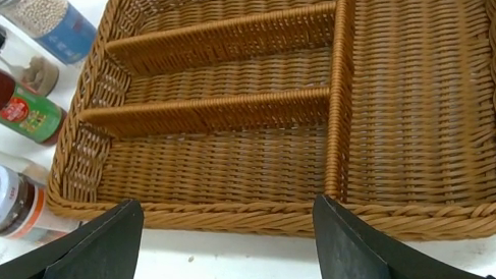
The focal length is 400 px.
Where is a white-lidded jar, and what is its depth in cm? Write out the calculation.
Location: (1, 203)
Opposite edges: (12, 239), (29, 179)
Span in pixels = √((29 − 12)² + (239 − 179)²) = 62 px
Actual span ≈ 5.6 cm
Depth = focal length × actual span / span in pixels = 400 × 5.6 / 62 = 36.1 cm
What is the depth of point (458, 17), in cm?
33.3
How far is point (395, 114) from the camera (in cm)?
32.2
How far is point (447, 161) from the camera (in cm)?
29.0
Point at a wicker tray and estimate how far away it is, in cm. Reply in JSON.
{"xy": [356, 57], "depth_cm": 35.6}
